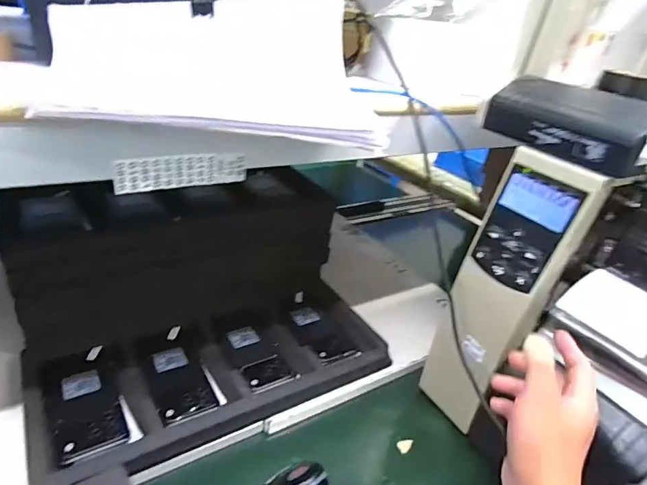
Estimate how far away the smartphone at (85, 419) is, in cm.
51.7
